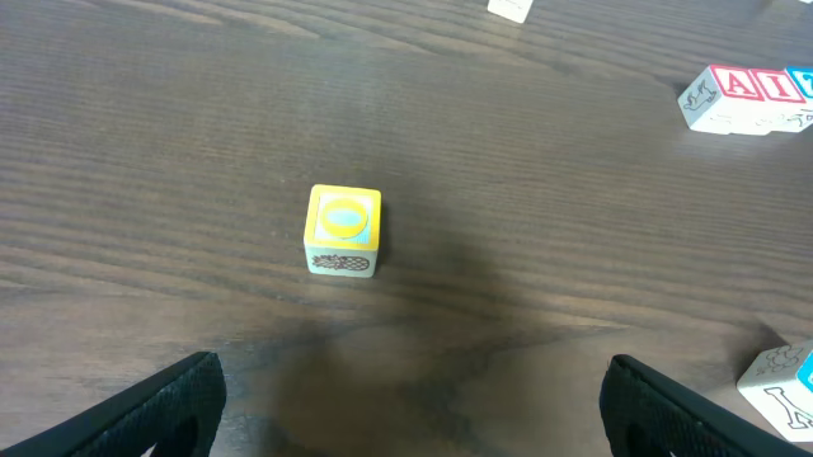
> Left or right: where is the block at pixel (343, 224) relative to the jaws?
Left.
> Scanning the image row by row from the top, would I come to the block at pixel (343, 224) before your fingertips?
Yes.
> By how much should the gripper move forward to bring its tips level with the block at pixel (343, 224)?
3.3 in.
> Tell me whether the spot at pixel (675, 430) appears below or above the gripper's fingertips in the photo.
Below.
